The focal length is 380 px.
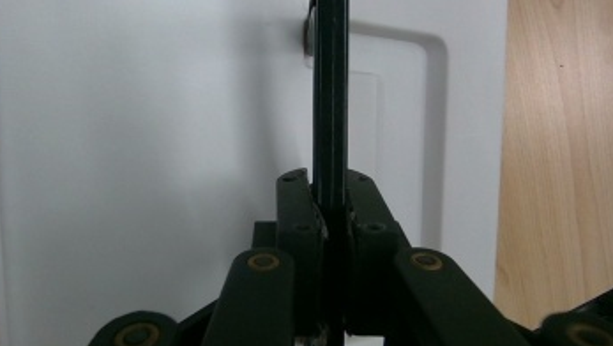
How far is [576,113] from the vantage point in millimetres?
215

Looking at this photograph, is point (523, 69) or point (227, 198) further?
point (523, 69)

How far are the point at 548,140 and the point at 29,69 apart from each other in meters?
0.234

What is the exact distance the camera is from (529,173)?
0.685 feet

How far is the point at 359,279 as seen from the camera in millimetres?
79

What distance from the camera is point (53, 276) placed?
0.407ft

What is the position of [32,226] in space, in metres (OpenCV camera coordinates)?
(-0.088, 0.017, 0.118)

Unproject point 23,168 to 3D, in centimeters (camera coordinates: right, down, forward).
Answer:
(-8.8, -0.1, 11.4)

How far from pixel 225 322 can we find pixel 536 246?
212 mm

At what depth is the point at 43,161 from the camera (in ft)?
0.377

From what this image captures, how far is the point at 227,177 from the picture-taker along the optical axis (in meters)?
0.149

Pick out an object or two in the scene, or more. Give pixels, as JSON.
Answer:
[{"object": "single black handle", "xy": [329, 83]}]

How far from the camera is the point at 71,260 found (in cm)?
12.5

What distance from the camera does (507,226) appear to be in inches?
8.18

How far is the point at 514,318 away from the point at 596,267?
6.3cm

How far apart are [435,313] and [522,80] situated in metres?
0.180

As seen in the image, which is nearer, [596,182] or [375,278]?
[375,278]

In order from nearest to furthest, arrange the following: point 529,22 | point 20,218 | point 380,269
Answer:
point 380,269, point 20,218, point 529,22
